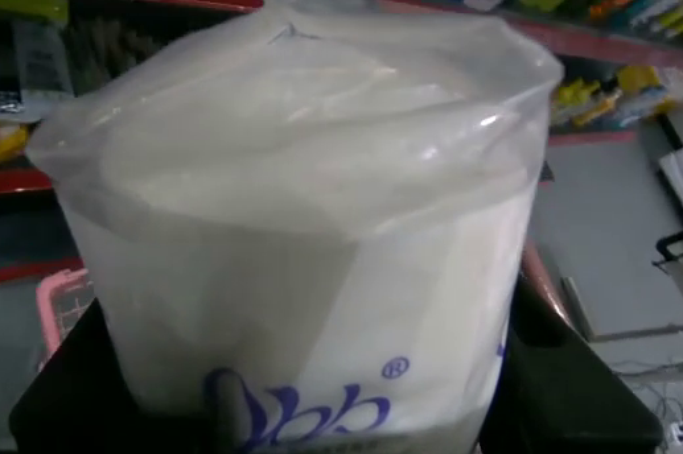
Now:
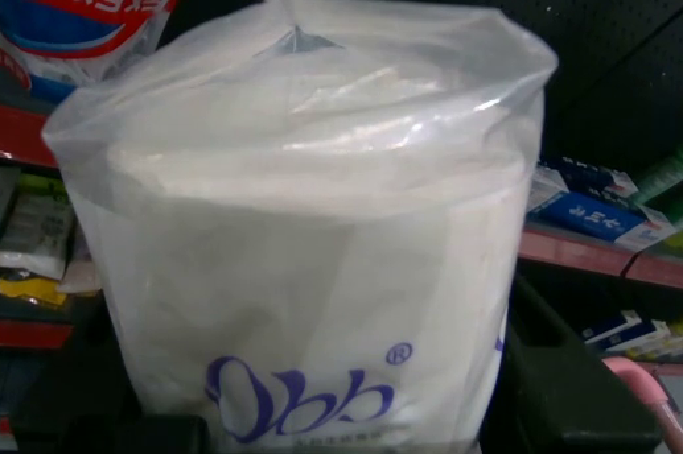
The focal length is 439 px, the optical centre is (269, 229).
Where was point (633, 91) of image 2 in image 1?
out of view
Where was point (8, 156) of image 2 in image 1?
out of view
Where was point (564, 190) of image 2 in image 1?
out of view
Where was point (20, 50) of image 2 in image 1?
out of view
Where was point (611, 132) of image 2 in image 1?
out of view
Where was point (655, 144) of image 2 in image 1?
out of view
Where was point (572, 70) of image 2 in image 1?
out of view
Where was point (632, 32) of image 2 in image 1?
out of view
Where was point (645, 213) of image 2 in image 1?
out of view
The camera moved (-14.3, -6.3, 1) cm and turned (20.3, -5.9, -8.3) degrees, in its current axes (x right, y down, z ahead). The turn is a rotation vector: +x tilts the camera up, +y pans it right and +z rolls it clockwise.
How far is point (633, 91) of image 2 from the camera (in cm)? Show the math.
Same point in image 1: out of view, so can't triangulate
Depth ≈ 80.5 cm
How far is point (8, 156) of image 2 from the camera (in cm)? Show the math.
Same point in image 1: out of view, so can't triangulate
Depth ≈ 34.3 cm
